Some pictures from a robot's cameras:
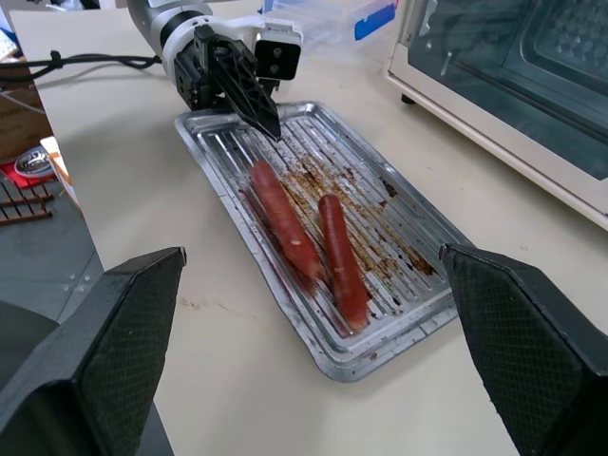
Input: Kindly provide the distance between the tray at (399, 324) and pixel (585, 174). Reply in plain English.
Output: 21.0 centimetres
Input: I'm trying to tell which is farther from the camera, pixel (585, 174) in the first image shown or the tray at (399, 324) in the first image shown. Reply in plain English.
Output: Looks like pixel (585, 174) in the first image shown.
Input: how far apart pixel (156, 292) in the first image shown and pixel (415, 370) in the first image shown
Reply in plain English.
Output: Around 16.6 centimetres, point to point.
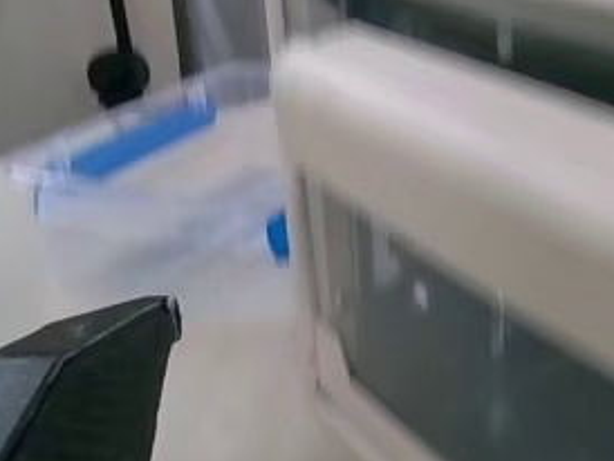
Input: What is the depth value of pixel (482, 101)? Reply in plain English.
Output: It's about 15.5 centimetres away.
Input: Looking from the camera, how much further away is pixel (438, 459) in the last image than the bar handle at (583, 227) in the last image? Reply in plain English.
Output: It's 14.9 centimetres farther away.
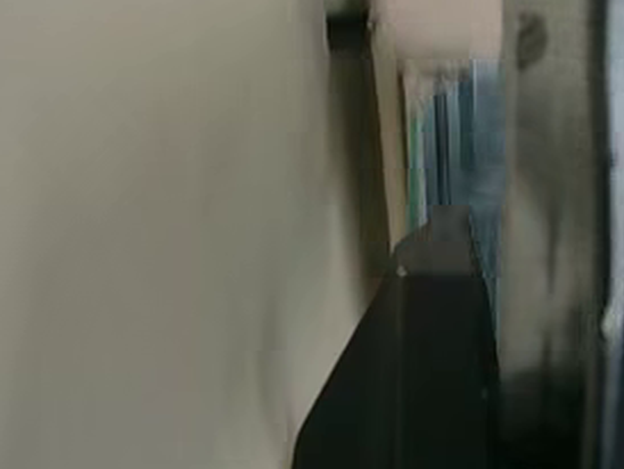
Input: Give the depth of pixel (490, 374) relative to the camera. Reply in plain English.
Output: Close to 6.7 centimetres.
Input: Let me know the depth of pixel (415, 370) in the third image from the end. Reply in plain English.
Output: 20.2 centimetres or so.
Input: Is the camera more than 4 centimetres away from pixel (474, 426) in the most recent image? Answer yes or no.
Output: Yes.
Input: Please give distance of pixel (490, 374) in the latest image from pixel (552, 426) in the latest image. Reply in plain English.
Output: approx 0.8 centimetres
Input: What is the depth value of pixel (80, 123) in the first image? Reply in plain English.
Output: That's 35.1 centimetres.
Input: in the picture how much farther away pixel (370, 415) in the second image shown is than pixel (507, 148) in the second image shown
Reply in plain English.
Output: 14.6 centimetres behind.
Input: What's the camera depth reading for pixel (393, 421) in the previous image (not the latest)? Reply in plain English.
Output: About 27.9 centimetres.
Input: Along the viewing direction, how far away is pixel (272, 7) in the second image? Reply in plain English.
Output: Maybe 25.2 centimetres.
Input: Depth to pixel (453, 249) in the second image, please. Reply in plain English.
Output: About 14.8 centimetres.
